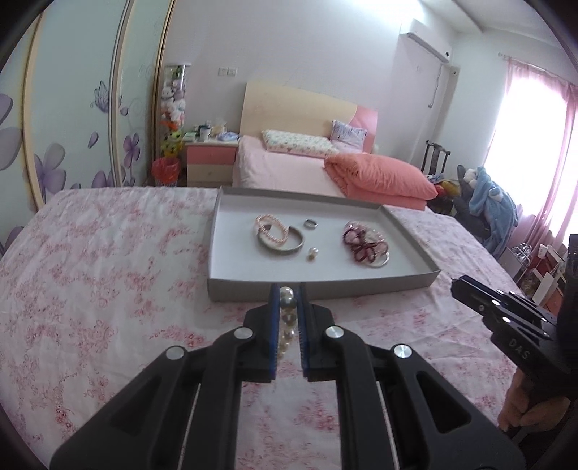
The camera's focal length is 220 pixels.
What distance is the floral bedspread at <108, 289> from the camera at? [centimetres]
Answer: 18.5 cm
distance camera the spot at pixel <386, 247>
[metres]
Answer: 0.337 m
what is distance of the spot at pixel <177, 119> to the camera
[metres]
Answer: 1.612 m
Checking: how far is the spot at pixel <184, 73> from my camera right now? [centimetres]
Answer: 140.7 cm
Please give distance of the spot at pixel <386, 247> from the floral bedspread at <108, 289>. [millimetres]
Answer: 397 mm
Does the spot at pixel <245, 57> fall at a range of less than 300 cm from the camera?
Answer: yes
